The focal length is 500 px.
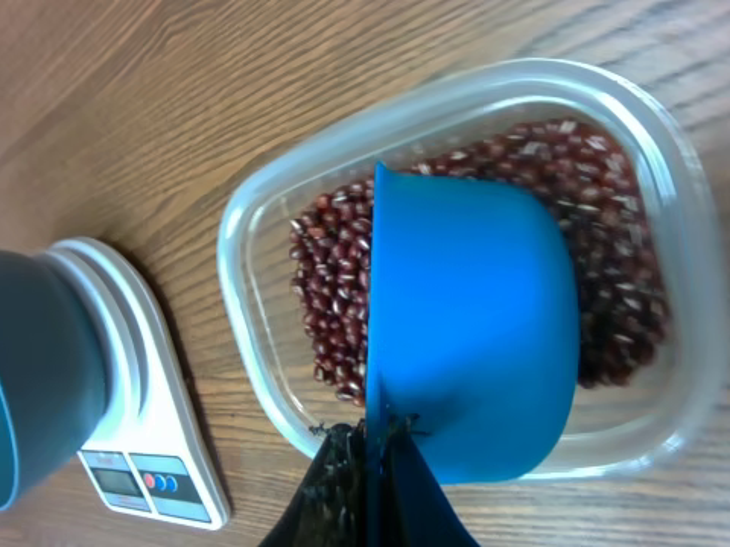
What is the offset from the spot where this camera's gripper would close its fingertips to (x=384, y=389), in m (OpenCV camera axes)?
(0.001, -0.011, 0.003)

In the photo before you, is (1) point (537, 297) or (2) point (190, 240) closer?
(1) point (537, 297)

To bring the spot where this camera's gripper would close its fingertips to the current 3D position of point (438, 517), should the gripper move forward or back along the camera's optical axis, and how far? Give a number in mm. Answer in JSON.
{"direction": "back", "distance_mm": 35}

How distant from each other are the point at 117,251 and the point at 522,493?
0.306 metres

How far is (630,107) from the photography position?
110 mm

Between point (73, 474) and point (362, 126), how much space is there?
1.626 ft

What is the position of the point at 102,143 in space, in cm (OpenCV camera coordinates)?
(-17.9, -8.9, 34.1)

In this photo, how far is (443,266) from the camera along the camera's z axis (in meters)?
0.105

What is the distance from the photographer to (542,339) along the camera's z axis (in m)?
0.105

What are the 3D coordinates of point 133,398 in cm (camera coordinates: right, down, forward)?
(-15.1, 8.2, 32.6)

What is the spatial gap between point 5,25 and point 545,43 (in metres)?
0.400

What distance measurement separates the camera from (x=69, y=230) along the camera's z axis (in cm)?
38.8

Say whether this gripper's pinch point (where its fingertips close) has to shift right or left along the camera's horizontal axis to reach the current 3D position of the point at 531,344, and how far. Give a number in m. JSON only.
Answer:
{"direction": "right", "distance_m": 0.032}

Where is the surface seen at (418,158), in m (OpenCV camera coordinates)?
(0.018, -0.037, 0.160)

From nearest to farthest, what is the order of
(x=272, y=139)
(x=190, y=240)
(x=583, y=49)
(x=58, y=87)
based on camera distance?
(x=583, y=49) < (x=272, y=139) < (x=190, y=240) < (x=58, y=87)

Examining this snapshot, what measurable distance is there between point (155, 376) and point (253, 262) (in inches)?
7.03

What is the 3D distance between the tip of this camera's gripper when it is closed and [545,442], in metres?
0.038

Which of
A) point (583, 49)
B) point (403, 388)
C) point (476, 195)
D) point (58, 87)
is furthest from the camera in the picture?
point (58, 87)

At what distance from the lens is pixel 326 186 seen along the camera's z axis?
17.3cm

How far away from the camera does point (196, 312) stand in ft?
1.068

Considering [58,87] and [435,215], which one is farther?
[58,87]

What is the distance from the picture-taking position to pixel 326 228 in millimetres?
199

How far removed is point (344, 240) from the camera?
196mm

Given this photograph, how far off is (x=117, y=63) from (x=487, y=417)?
1.061ft

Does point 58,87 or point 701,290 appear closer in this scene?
point 701,290

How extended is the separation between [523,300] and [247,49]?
0.709 ft

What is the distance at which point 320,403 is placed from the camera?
206mm
